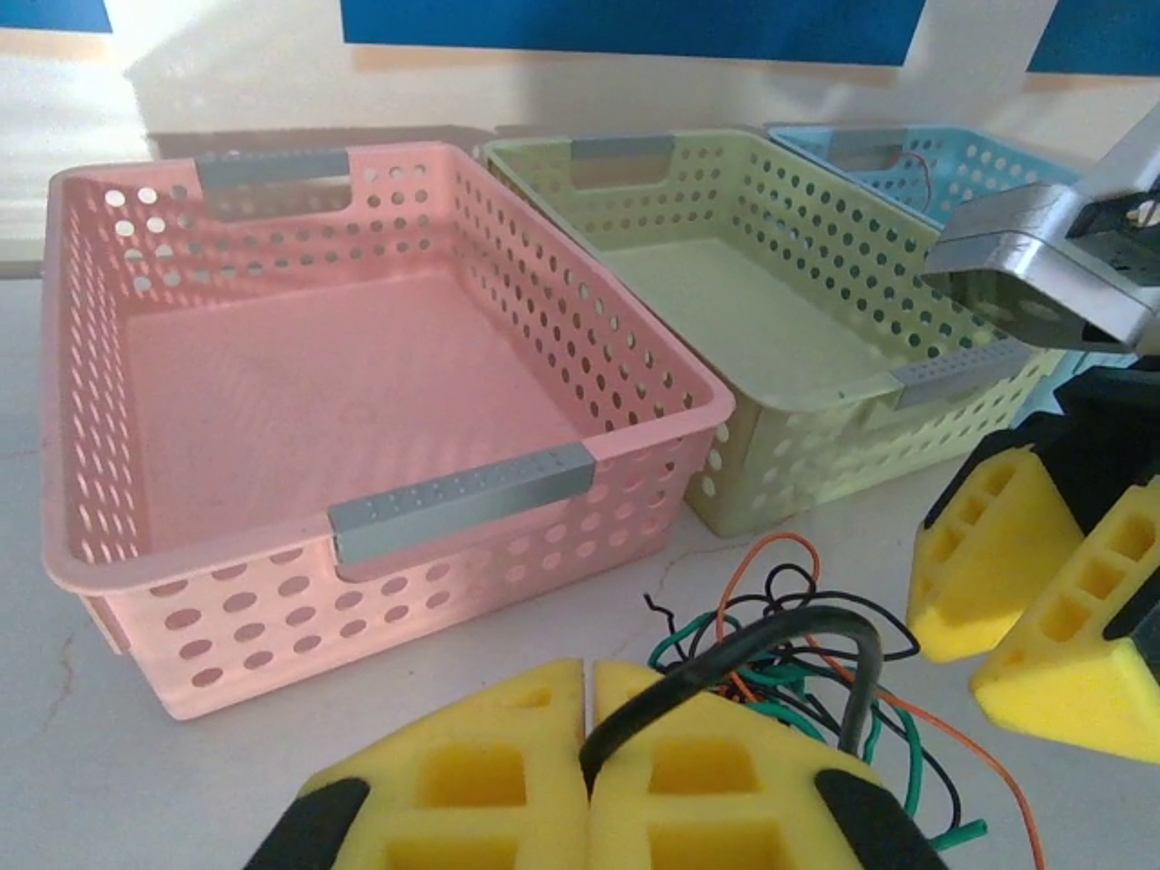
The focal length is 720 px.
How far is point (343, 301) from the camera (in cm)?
43.1
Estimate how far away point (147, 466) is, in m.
0.308
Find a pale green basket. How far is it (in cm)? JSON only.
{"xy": [780, 267], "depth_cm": 50.9}
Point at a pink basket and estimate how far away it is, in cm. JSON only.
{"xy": [359, 412], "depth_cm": 35.1}
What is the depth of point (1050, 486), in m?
0.196
